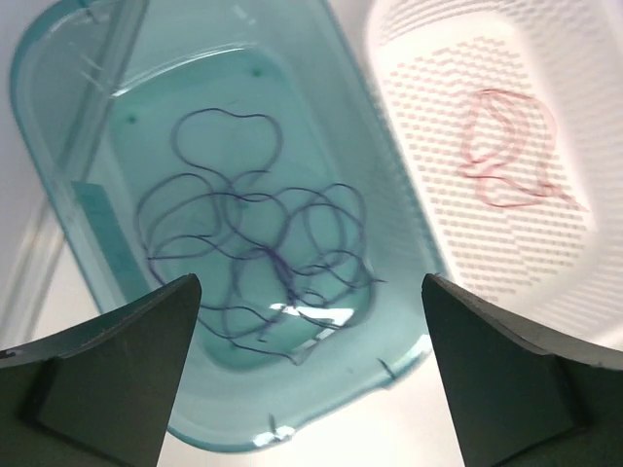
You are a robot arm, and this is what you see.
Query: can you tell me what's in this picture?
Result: two dark gripper fingers reach over a teal bin with tangled purple string in it, next to a white basket holding some reddish-pink string.
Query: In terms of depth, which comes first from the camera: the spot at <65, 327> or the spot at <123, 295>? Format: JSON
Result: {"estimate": "spot at <123, 295>"}
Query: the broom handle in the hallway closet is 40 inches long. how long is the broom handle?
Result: it's 40 inches long.
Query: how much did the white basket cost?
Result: i can't tell its price from a photo.
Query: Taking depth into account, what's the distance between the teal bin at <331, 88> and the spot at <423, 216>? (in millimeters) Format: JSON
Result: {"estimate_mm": 143}
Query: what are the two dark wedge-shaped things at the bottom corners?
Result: the gripper's fingers
